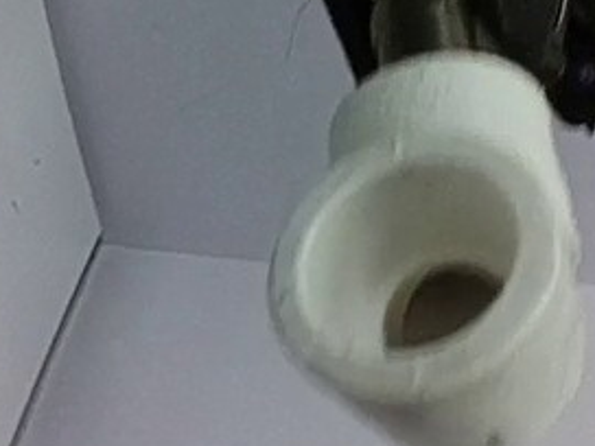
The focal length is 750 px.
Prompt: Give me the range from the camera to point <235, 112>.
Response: 0.816 meters.

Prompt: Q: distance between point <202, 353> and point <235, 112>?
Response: 0.292 meters.

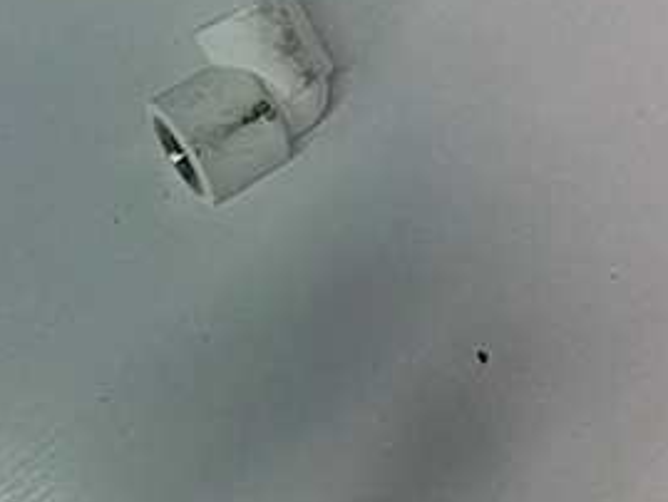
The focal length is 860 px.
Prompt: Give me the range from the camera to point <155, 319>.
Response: 0.264 meters.

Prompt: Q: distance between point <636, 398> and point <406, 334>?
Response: 0.091 meters.

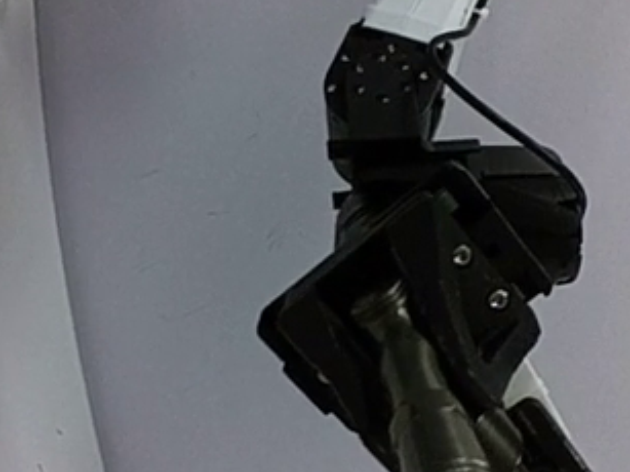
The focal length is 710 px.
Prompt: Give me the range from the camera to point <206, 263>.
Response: 0.795 meters.

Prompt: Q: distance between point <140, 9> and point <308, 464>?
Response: 0.600 meters.

